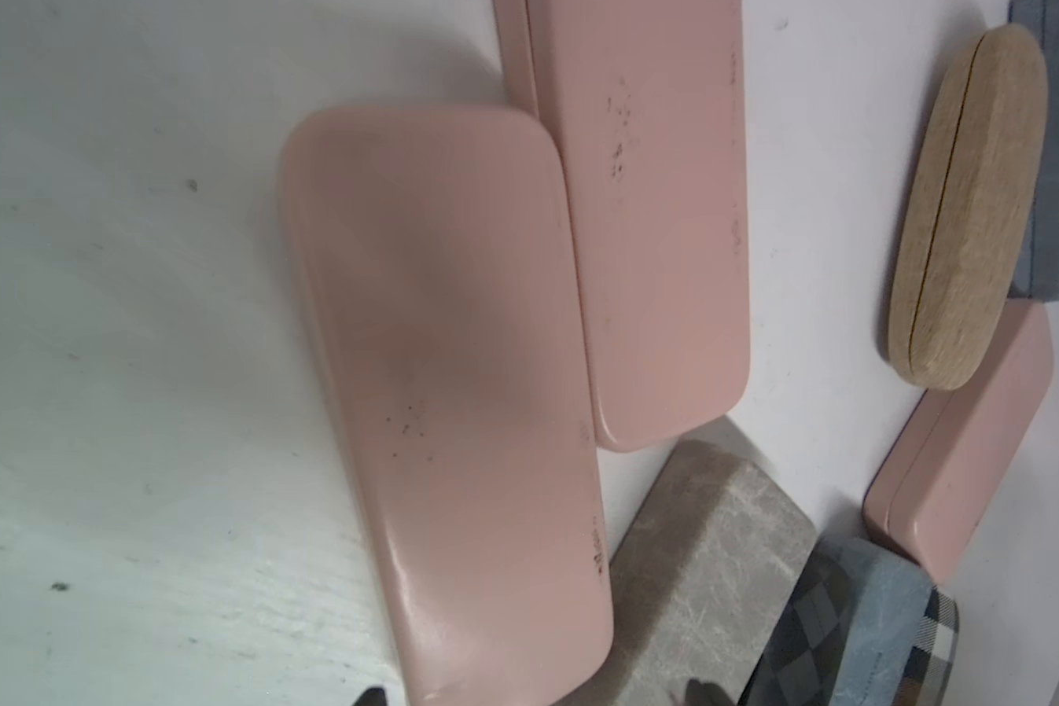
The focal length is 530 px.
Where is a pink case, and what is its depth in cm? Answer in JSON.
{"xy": [421, 196], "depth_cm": 12.5}
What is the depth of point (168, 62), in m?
0.118
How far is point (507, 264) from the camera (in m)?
0.139
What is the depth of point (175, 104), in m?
0.120
